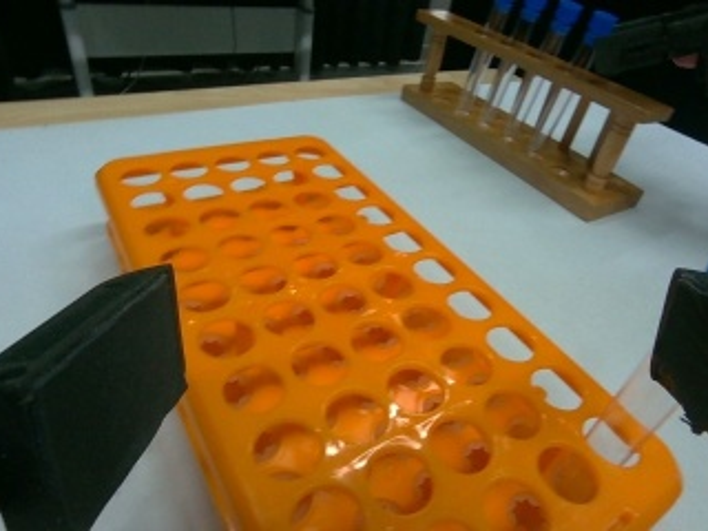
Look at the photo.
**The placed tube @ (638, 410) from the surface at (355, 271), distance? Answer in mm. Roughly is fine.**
109 mm.

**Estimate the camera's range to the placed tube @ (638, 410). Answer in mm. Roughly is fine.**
134 mm.

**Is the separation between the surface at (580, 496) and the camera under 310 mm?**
Yes.

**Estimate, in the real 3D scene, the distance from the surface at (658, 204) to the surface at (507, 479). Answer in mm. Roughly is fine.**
345 mm.

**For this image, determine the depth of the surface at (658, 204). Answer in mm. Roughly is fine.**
386 mm.

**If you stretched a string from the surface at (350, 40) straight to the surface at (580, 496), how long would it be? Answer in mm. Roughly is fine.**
2566 mm.

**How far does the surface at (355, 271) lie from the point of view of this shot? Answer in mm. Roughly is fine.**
195 mm.

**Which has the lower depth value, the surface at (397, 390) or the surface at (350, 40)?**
The surface at (397, 390).

